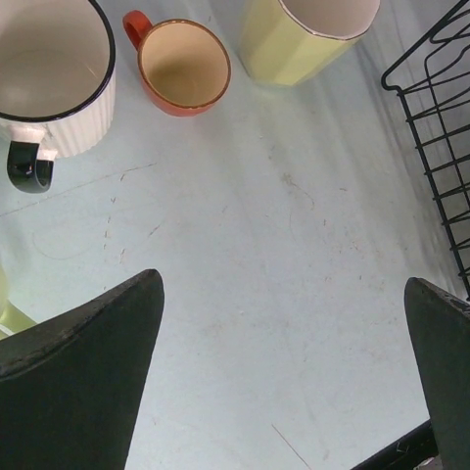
Input: A tight bounding box around the mug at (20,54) must grow to also include the pale yellow cup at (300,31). Which side edge has to be pushed outward, the left or right one?
Output: right
Input: Is a right pan the correct fix for the mug being off-centre?
Output: no
